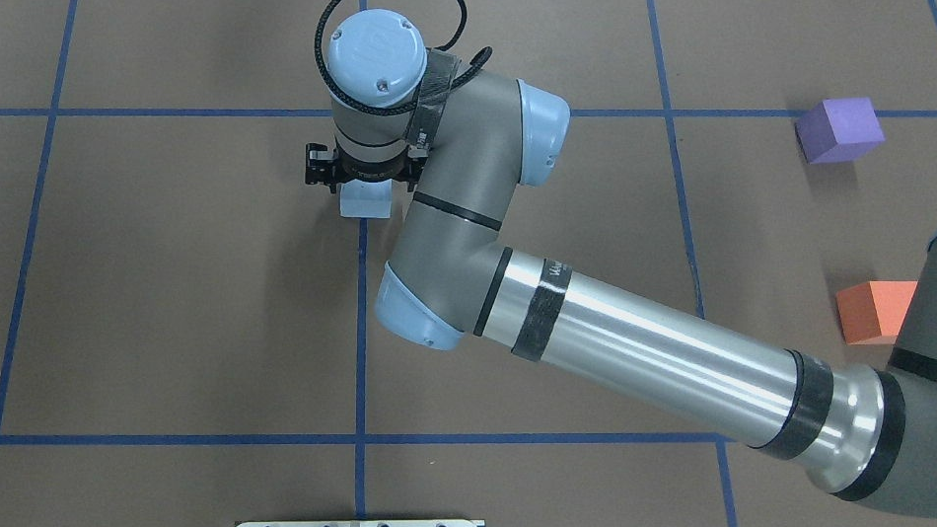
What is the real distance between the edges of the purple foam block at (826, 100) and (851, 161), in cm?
9.0
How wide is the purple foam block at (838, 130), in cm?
8.2
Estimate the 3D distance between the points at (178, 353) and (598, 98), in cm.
61.6
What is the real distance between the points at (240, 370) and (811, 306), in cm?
67.5
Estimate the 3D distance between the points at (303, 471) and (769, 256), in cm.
60.5
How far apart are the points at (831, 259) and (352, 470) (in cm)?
62.4
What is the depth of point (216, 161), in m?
0.87
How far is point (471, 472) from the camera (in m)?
0.75
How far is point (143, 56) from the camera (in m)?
0.93
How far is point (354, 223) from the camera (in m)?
0.85
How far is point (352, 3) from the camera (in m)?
0.96
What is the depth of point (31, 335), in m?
0.79
